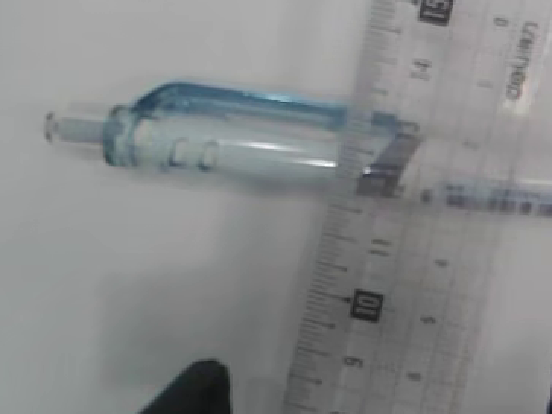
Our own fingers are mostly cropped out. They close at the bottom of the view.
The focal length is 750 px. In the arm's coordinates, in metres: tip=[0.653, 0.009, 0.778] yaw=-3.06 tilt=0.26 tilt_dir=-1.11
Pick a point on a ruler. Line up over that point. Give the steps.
Ruler: pixel (390, 334)
Going straight down, the gripper lands at: (394, 388)
Offset right in the picture ≈ -0.001 m
Offset up in the picture ≈ 0.010 m
Picture right, in the arm's axes = (cos(yaw), sin(yaw)) = (cos(-3.06), sin(-3.06)) = (-0.997, -0.082)
Picture up, in the arm's axes = (-sin(yaw), cos(yaw)) = (0.082, -0.997)
Move = offset right × picture right + offset up × picture up = -0.001 × (-0.997, -0.082) + 0.010 × (0.082, -0.997) = (0.002, -0.010) m
Goal = tip + move = (0.653, 0.009) + (0.002, -0.010) = (0.655, -0.001) m
Length of the move = √(0.002² + (-0.010)²) = 0.010 m
Lined up already (within 0.02 m)? 0.010 < 0.02, so yes
